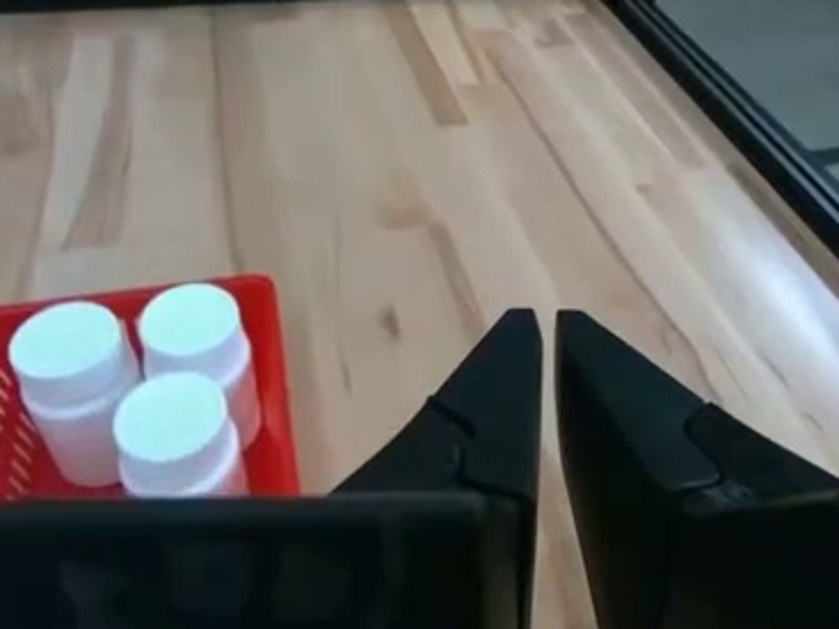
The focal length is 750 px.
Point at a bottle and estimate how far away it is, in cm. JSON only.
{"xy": [72, 360], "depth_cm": 26.0}
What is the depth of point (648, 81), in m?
0.60
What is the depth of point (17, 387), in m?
0.29
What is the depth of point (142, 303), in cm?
30.5
